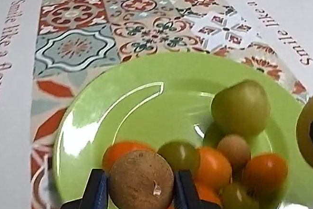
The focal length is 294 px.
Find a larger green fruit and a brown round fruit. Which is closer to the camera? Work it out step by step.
Larger green fruit: pixel (240, 108), depth: about 21.3 cm
Brown round fruit: pixel (141, 184), depth: about 10.7 cm
Depths: 10.7 < 21.3
Closer: brown round fruit
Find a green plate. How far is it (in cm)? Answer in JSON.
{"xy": [124, 108], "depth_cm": 26.1}
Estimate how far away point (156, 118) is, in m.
0.26
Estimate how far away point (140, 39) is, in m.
0.36
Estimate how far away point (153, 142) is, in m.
0.24
